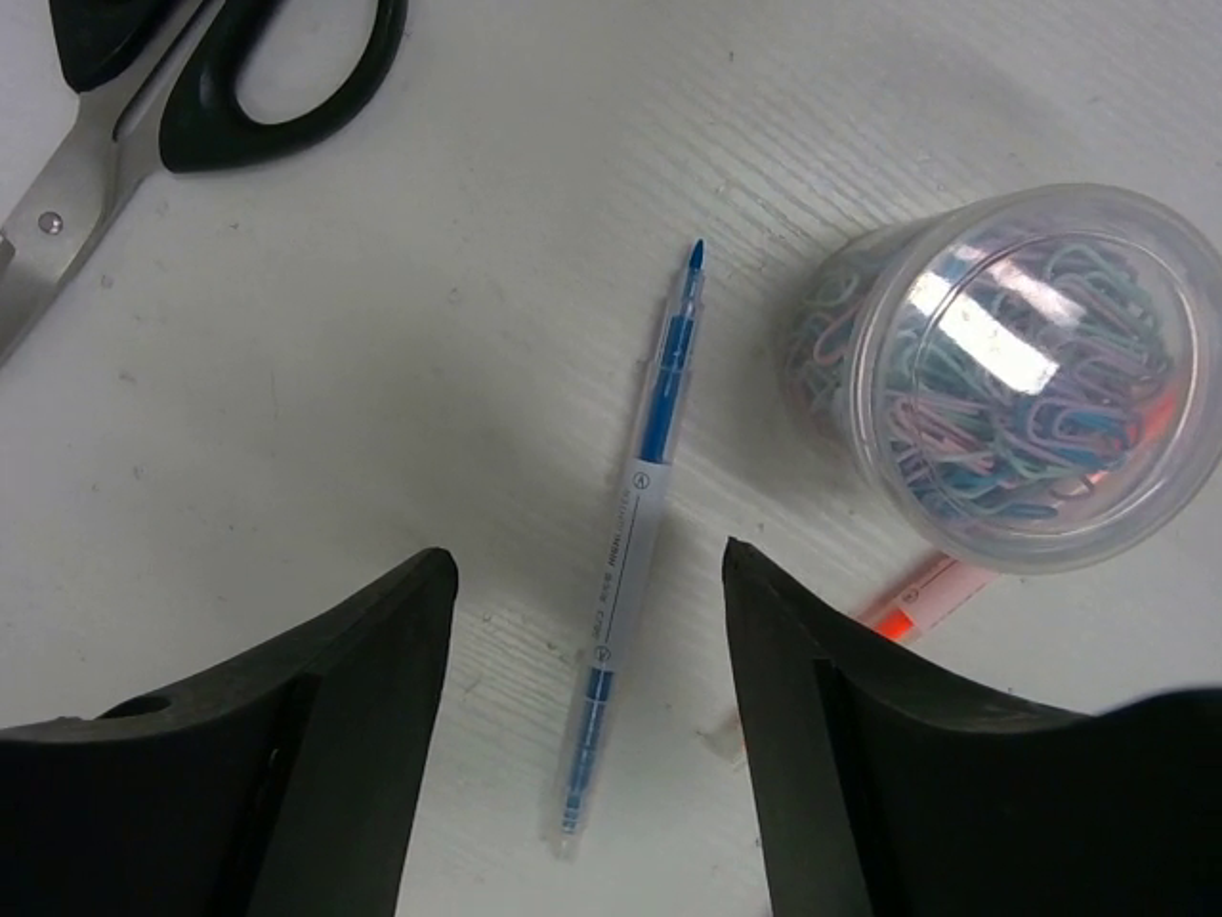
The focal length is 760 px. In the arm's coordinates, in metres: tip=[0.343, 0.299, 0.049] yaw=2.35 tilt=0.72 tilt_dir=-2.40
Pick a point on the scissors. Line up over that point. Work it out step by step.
Scissors: at (149, 65)
Going straight down, the gripper lands at: (588, 535)
Offset right in the image ≈ -0.082 m
Offset up in the image ≈ 0.096 m
Image right, in the arm's axes = (cos(yaw), sin(yaw)) = (cos(2.35), sin(2.35)) = (-0.703, 0.711)
Image up, in the arm's axes = (-sin(yaw), cos(yaw)) = (-0.711, -0.703)
Move = offset right × image right + offset up × image up = -0.082 × (-0.703, 0.711) + 0.096 × (-0.711, -0.703) = (-0.011, -0.126) m
New position = tip + move = (0.343, 0.299) + (-0.011, -0.126) = (0.332, 0.173) m
Length of the move = √((-0.011)² + (-0.126)²) = 0.126 m
Lined up before the move (within 0.02 m)? 0.126 ≥ 0.02, so no
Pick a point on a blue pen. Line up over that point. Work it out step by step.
Blue pen: at (646, 476)
Going straight down, the gripper lands at: (588, 535)
Offset right in the image ≈ 0.013 m
Offset up in the image ≈ 0.014 m
Image right, in the arm's axes = (cos(yaw), sin(yaw)) = (cos(2.35), sin(2.35)) = (-0.703, 0.711)
Image up, in the arm's axes = (-sin(yaw), cos(yaw)) = (-0.711, -0.703)
Move = offset right × image right + offset up × image up = 0.013 × (-0.703, 0.711) + 0.014 × (-0.711, -0.703) = (-0.019, -0.001) m
New position = tip + move = (0.343, 0.299) + (-0.019, -0.001) = (0.324, 0.298) m
Length of the move = √((-0.019)² + (-0.001)²) = 0.019 m
Lined up before the move (within 0.02 m)? 0.019 < 0.02, so yes
